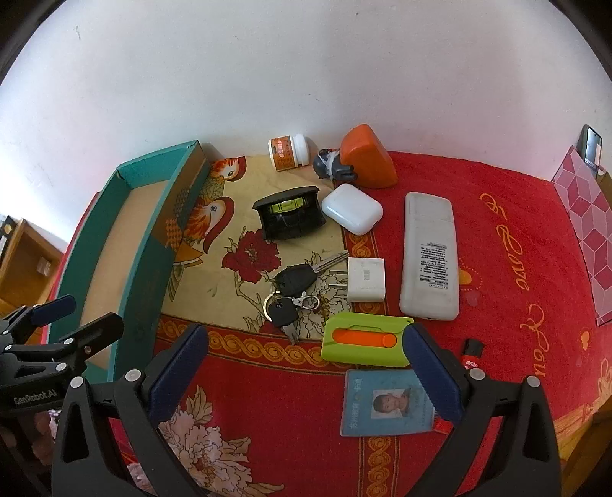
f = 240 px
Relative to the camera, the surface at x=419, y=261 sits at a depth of 18.4 centimeters.
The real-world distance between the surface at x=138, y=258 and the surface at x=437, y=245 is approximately 27.3 centimeters.
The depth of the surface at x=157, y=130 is 25.9 centimeters.
